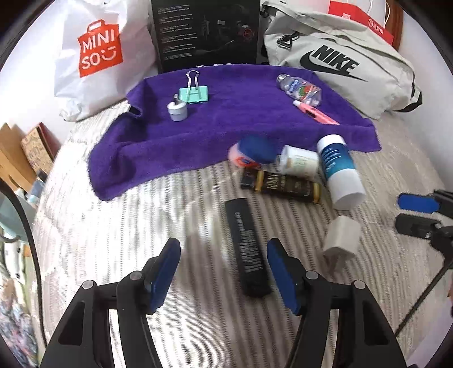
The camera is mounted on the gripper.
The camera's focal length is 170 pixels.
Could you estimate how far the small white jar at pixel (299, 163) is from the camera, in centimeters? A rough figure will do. 14 centimeters.
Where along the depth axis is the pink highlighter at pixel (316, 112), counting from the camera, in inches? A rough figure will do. 8 inches.
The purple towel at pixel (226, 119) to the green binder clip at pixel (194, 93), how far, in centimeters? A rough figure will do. 7 centimeters.
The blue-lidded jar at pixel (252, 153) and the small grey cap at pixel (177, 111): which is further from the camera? The small grey cap.
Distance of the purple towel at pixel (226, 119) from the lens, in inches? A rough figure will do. 8 inches.
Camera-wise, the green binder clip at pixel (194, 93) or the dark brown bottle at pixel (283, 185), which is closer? The dark brown bottle.
